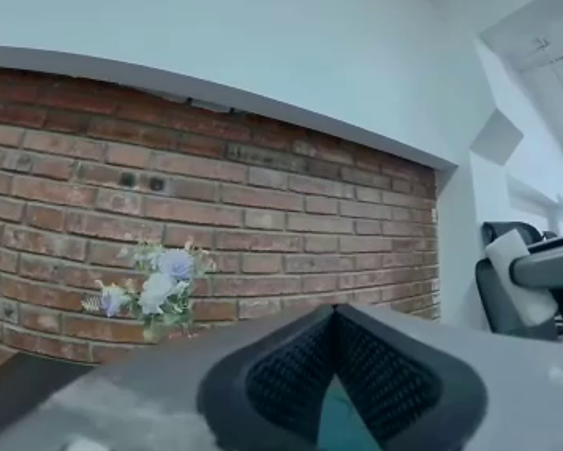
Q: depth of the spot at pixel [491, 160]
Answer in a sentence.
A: The spot at pixel [491, 160] appears at a camera distance of 82 cm.
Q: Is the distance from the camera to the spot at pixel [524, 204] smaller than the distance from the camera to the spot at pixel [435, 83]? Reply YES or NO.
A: NO
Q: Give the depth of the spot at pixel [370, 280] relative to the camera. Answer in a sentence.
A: The distance from the camera to the spot at pixel [370, 280] is 75 cm.
